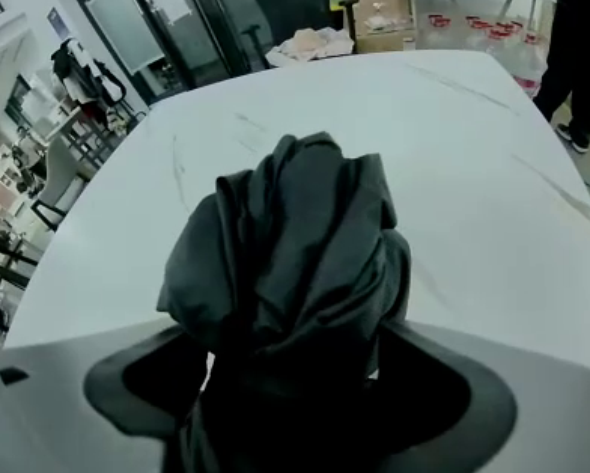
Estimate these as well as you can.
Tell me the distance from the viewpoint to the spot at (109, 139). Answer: 2.646 m.
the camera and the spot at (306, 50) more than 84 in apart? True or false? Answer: False.
